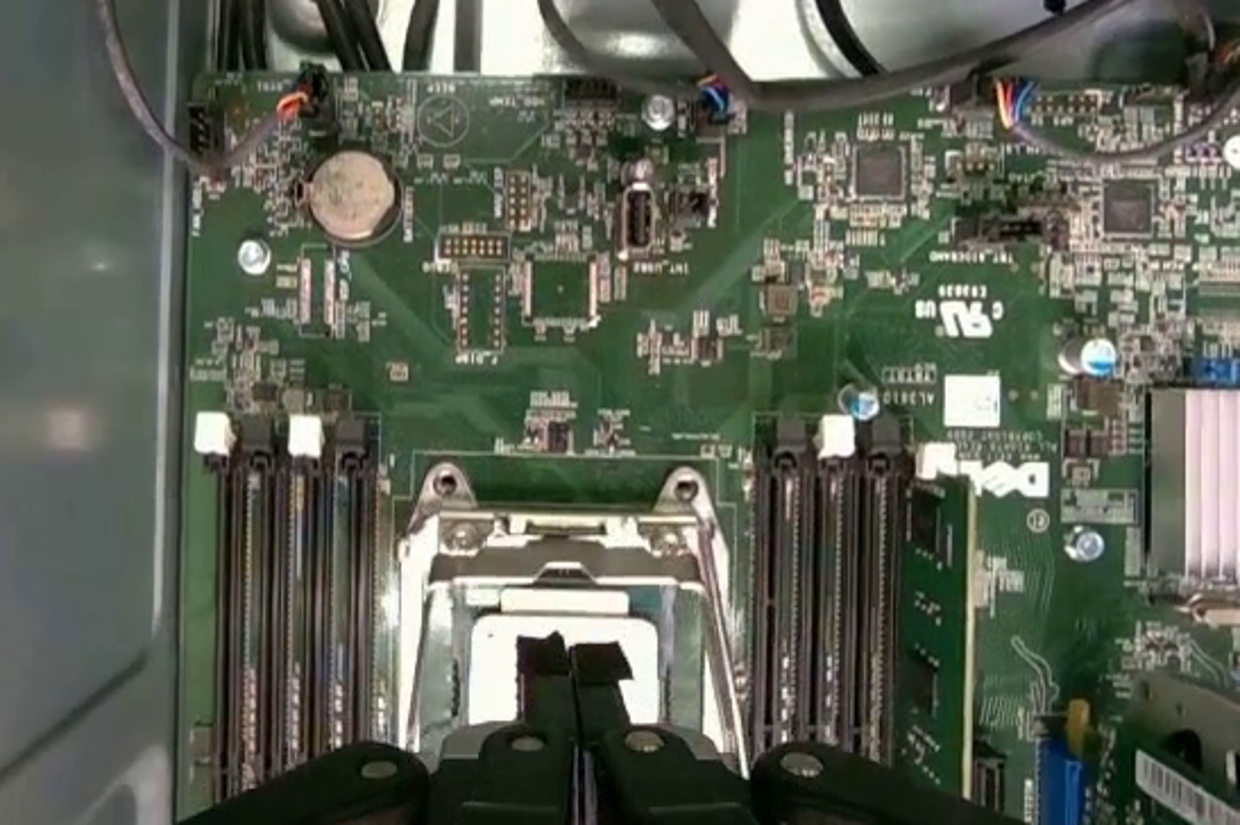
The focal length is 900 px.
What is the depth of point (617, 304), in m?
0.210
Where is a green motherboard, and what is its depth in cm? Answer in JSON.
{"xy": [905, 327], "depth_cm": 20.8}
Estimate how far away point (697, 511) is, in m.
0.206
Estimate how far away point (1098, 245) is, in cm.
20.7
